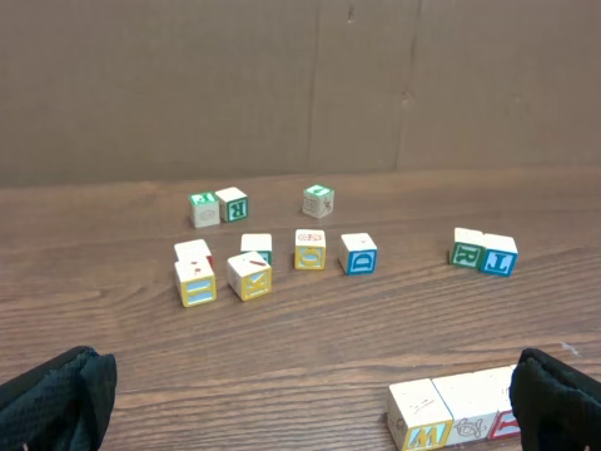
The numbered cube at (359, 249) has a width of 3.6cm.
